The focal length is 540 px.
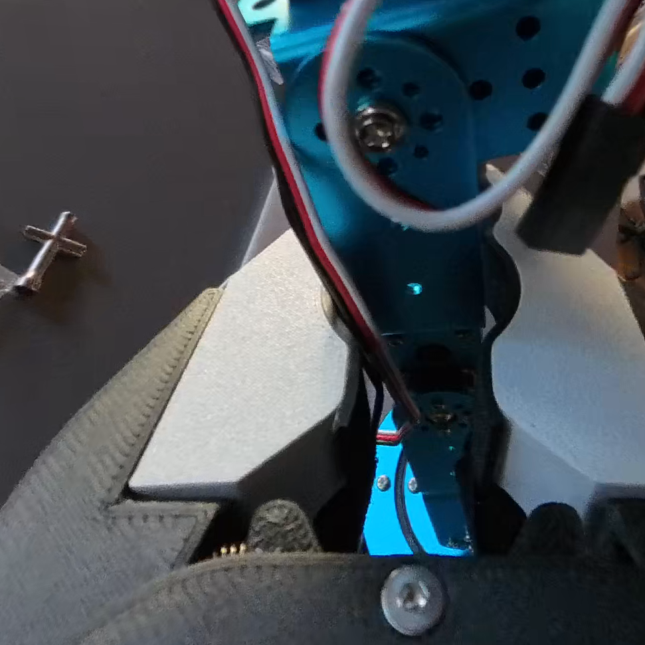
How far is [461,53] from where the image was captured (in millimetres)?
58

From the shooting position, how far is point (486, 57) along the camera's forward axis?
0.06m

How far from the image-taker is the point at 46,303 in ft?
0.93

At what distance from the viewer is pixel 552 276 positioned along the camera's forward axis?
89 millimetres

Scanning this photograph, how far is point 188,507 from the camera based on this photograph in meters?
0.07

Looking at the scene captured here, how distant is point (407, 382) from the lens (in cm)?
12.2

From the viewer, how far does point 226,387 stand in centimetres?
8.3

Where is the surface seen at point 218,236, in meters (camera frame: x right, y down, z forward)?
(-0.059, -0.057, 0.346)

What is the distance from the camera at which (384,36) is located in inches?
2.27

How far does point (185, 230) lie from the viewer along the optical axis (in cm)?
33.5
